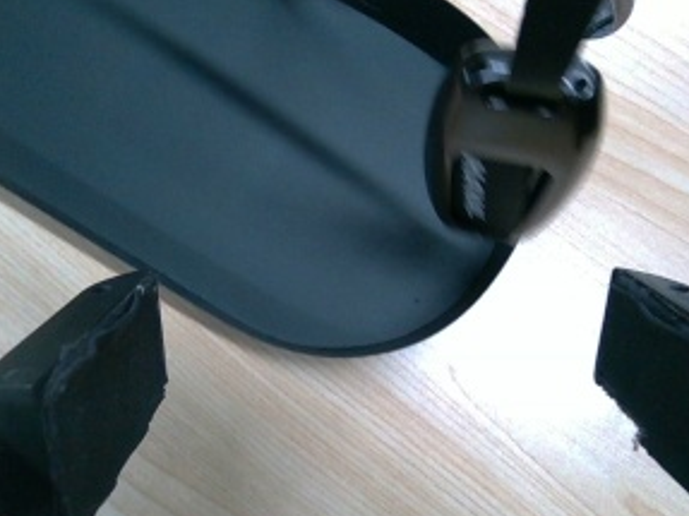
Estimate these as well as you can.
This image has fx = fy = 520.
**Question:** Tell me the distance between the camera and the oval black tray at (188, 157). Roughly is fine. Use a full sentence.
**Answer:** The oval black tray at (188, 157) sits 22cm from the camera.

**Question:** What distance separates the spot at (639, 181) from the camera? Roughly is fine. Use a full sentence.
**Answer:** The camera is separated from the spot at (639, 181) by 24cm.

**Question:** What's the spatial distance between the oval black tray at (188, 157) and the spot at (363, 373)? Roughly is fine. Use a full sentence.
**Answer:** Measured in 3D, the distance from the oval black tray at (188, 157) to the spot at (363, 373) is 12cm.

**Question:** Depth reading at the spot at (363, 373)? Roughly is fine. Use a full sentence.
**Answer:** The distance between the lens and the spot at (363, 373) is 22cm.

**Question:** Please estimate how far the spot at (226, 272) lies from the spot at (426, 219). Roughly is fine. Use a full sentence.
**Answer:** The segment joining the spot at (226, 272) and the spot at (426, 219) has a length of 9cm.

**Question:** Report the depth value at the spot at (202, 471). Roughly is fine. Use a full sentence.
**Answer:** The z-distance from the camera to the spot at (202, 471) is 21cm.

